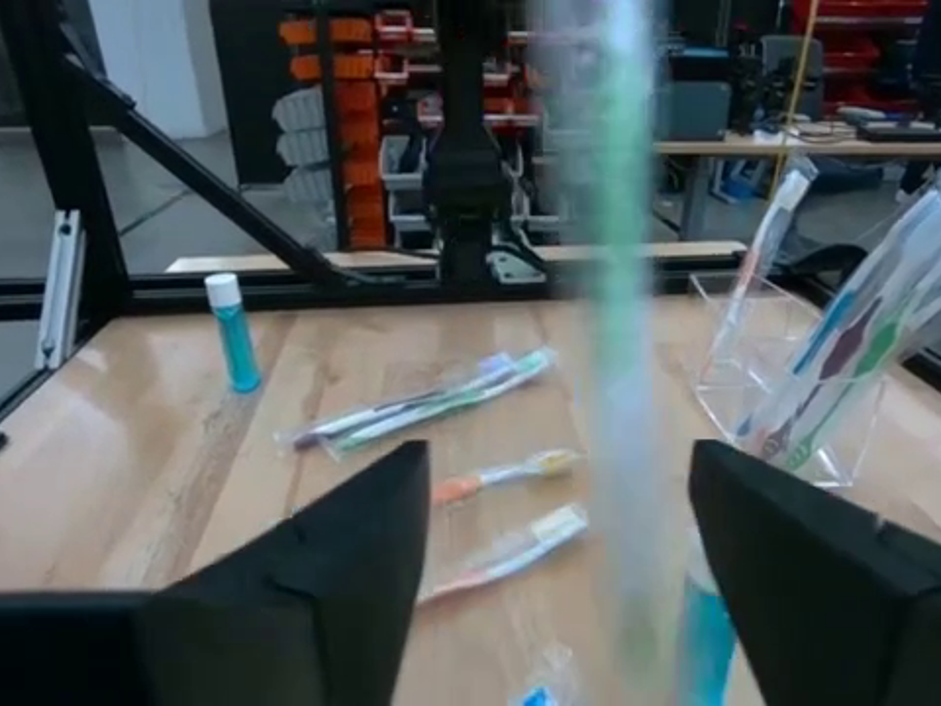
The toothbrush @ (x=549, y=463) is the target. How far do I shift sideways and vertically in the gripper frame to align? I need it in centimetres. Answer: right by 2.2; down by 15.3
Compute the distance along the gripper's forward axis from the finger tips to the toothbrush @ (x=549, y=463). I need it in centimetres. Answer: 26.4
